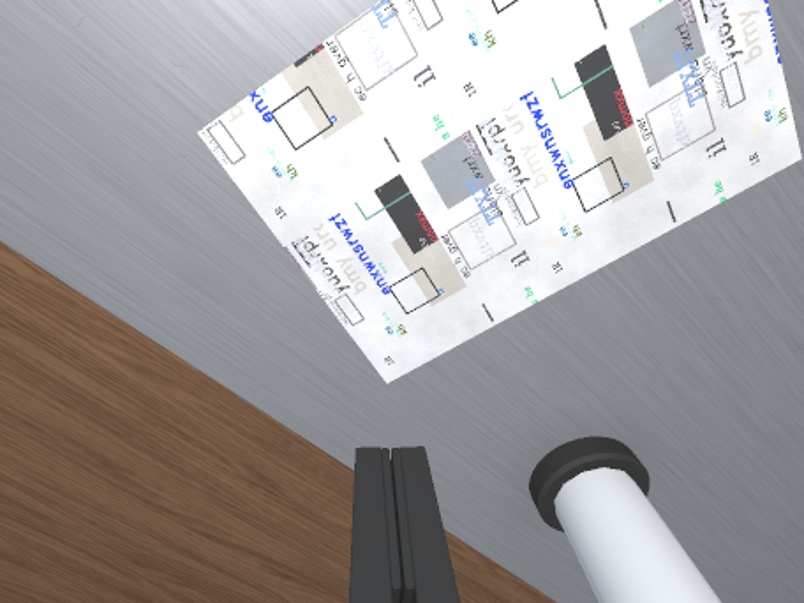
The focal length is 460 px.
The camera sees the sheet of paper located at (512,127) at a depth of 268 mm.
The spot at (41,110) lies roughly 264 mm from the fingertips.
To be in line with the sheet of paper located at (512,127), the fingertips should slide 87 mm to the right.
